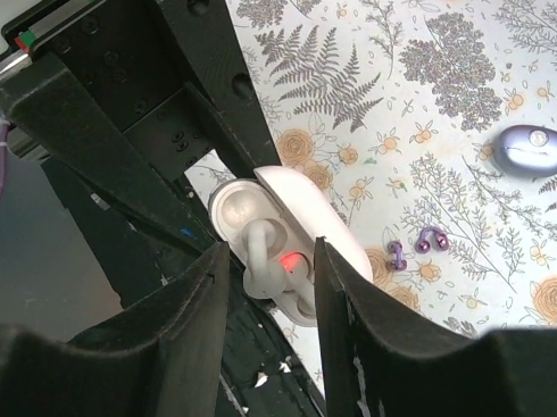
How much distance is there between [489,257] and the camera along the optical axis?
42.7 centimetres

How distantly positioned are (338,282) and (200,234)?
7.3 centimetres

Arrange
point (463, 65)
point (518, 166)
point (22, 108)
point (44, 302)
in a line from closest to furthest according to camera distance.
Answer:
point (22, 108), point (518, 166), point (463, 65), point (44, 302)

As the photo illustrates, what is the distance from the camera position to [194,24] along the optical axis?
0.139 metres

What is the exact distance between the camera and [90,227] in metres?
0.495

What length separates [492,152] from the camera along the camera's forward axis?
0.439 m

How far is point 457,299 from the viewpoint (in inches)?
16.80

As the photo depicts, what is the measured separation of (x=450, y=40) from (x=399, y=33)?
0.173ft

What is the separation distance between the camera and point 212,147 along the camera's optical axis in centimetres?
21.4

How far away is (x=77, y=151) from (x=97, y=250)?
1.261ft

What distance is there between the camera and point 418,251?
43.7 centimetres

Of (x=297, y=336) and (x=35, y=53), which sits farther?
(x=297, y=336)

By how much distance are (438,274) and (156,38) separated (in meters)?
0.364

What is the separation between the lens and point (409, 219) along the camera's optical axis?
443mm

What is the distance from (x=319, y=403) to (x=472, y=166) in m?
0.276

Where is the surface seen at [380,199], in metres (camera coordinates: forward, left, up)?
(0.450, -0.102, 0.009)

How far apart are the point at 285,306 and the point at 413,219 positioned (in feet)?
0.983

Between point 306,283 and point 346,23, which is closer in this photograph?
point 306,283

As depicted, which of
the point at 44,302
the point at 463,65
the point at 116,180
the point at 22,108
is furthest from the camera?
the point at 44,302

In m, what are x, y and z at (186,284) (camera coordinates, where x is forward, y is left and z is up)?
(0.104, 0.021, -0.018)

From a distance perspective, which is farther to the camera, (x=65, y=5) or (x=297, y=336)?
(x=297, y=336)

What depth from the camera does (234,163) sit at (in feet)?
0.604

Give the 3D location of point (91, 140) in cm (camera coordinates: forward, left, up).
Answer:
(13.8, 5.8, 2.1)
